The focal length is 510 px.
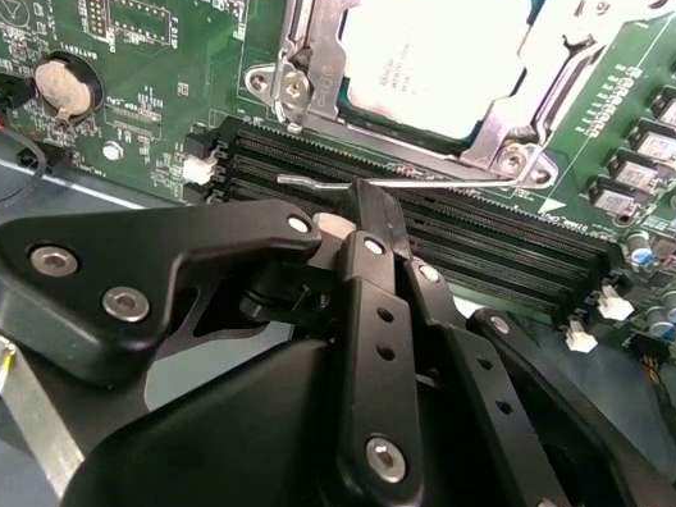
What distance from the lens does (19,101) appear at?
0.177 metres

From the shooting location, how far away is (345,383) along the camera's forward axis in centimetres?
7.6

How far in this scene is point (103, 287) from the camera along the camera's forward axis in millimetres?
73

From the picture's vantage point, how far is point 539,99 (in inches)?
5.59

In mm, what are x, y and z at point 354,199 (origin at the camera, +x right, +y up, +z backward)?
(5, 16, -146)

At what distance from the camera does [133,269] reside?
7.9 cm

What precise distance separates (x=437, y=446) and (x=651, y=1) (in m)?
0.120

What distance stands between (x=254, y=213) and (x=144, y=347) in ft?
0.151

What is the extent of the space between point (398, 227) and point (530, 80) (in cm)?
5.4

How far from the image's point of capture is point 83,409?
0.220 feet

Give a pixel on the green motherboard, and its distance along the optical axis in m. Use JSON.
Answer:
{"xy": [114, 18], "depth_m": 0.157}

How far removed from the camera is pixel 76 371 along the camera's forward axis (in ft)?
0.226

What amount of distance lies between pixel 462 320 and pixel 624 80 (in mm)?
83

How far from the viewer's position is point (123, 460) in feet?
0.189

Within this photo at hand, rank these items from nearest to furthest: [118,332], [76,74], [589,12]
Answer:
1. [118,332]
2. [589,12]
3. [76,74]

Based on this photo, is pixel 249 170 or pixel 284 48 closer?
pixel 284 48

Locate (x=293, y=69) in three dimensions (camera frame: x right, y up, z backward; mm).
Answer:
(-13, 55, -151)

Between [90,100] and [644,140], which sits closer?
[644,140]
